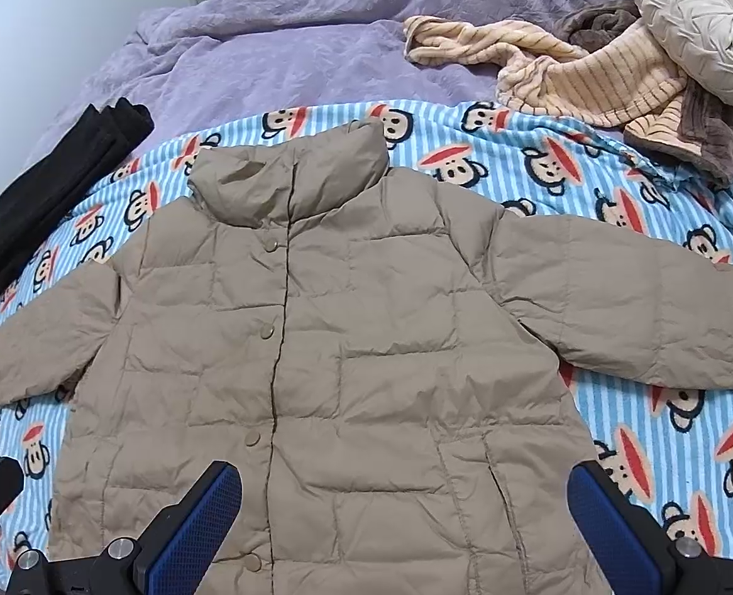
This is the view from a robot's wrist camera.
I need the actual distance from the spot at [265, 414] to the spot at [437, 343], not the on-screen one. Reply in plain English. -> Roughly 16.0 centimeters.
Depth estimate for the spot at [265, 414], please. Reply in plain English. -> About 31.3 centimeters.
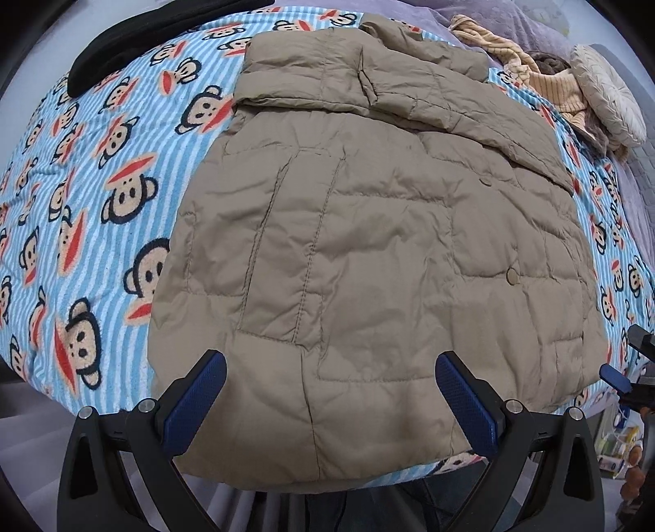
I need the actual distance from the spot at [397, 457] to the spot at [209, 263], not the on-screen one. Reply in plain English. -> Roughly 18.4 centimeters.
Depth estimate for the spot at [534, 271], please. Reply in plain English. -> About 19.4 centimeters.
